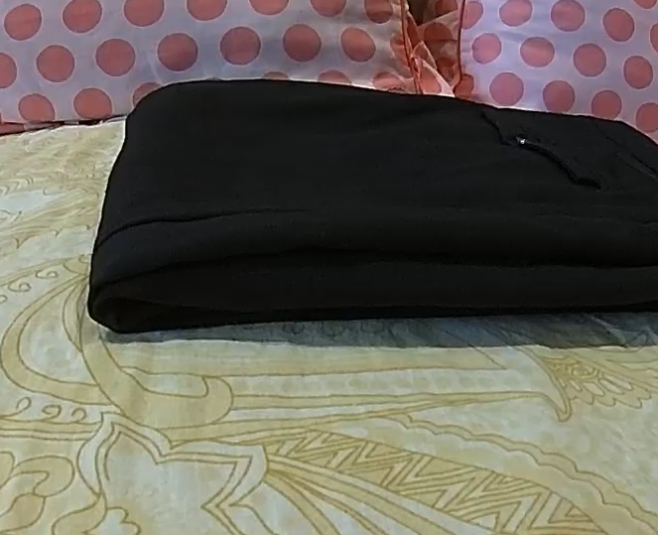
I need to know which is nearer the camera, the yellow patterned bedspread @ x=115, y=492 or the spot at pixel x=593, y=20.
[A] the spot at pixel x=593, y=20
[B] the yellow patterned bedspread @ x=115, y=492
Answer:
[B]
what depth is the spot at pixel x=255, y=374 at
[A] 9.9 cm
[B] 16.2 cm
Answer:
[B]
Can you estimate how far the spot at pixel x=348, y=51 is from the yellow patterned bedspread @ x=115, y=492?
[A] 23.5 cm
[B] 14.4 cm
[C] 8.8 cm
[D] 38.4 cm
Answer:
[D]
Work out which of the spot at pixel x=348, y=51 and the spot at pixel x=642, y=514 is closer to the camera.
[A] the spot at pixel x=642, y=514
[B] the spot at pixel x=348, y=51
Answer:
[A]
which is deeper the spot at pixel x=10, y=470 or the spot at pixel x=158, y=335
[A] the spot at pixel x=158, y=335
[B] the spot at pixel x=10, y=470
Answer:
[A]
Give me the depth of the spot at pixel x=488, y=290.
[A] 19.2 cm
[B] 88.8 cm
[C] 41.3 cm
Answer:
[A]
